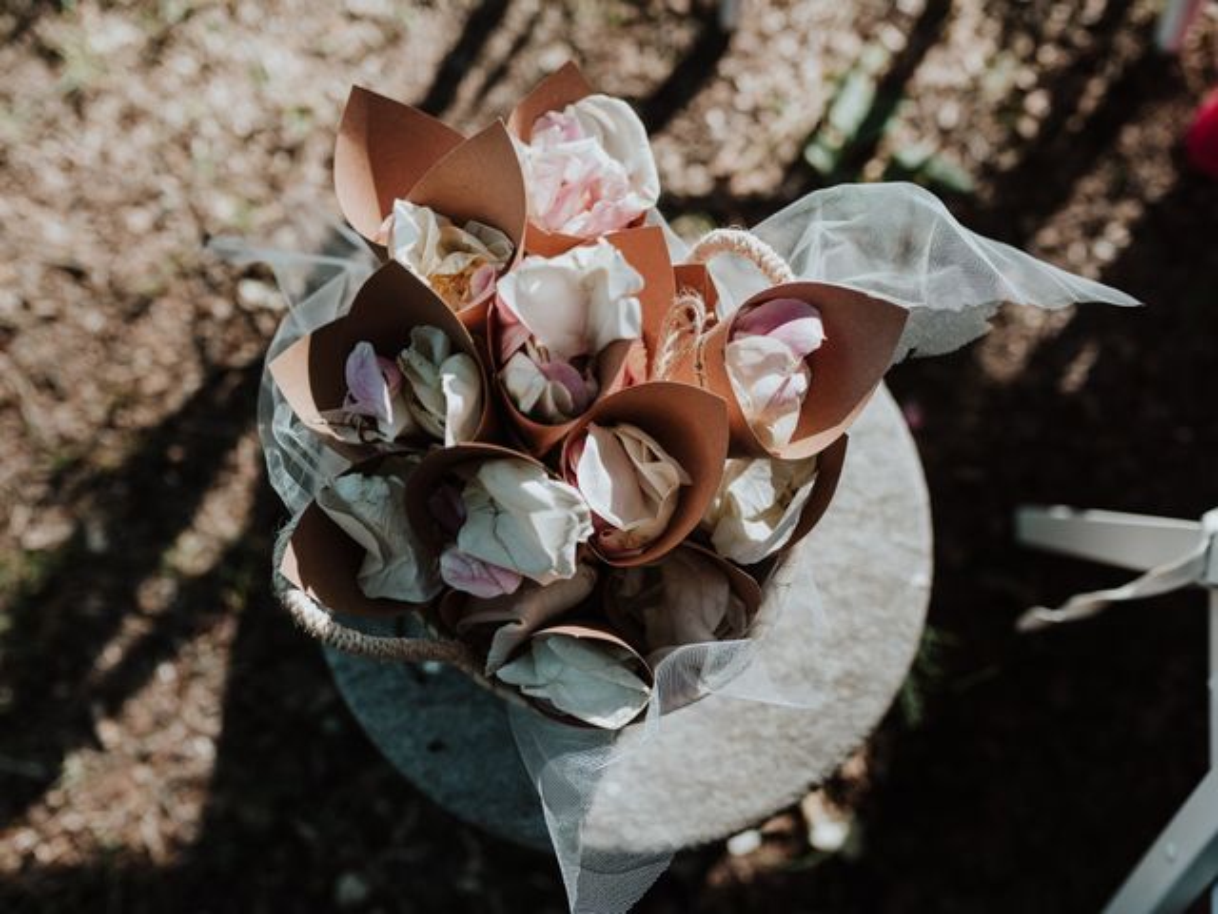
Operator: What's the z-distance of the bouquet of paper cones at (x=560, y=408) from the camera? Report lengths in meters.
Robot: Depth: 0.914 m.
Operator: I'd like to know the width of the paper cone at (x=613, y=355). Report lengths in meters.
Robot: 0.087 m, roughly.
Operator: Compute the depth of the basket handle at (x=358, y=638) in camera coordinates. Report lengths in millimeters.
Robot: Roughly 917 mm.
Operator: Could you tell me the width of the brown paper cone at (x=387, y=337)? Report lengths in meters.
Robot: Best guess: 0.098 m.
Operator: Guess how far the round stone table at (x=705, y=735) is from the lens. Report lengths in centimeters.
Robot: Roughly 123.2 cm from the viewpoint.
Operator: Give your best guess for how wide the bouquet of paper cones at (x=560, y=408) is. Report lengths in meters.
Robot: That'd be about 0.319 m.
